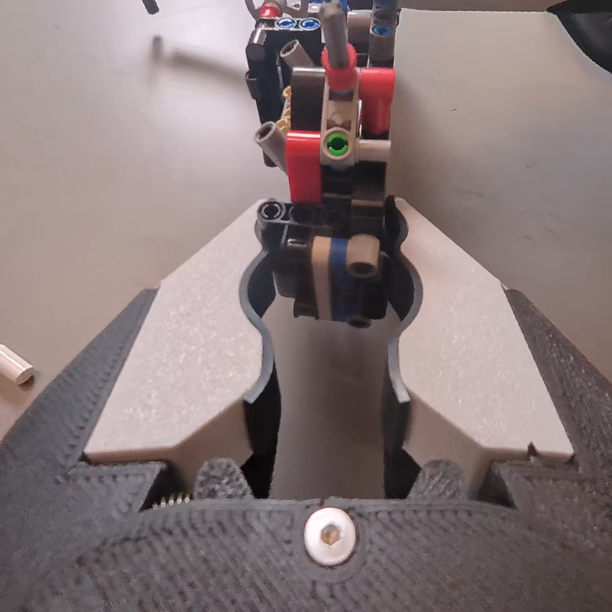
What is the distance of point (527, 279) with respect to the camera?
0.725ft

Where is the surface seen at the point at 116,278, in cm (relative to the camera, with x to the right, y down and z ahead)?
(-8.4, -1.4, 19.8)

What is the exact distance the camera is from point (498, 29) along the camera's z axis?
0.288m

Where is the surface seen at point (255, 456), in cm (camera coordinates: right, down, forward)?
(-1.9, 5.7, 18.1)

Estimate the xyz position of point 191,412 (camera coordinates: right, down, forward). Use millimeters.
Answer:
(-18, 16, 73)

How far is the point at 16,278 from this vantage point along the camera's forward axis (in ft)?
0.635

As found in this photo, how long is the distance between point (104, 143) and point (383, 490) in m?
0.210

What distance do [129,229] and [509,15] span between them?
1.045 feet

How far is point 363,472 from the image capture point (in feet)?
0.603

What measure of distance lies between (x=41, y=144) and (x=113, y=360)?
0.623 ft

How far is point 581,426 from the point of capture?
0.067m

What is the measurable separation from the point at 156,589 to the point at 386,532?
2.6cm

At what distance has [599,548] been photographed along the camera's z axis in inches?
2.19

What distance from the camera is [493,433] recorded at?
0.221 ft

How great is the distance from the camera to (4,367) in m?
0.175

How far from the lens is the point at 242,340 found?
0.275ft

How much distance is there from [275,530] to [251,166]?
0.655 ft
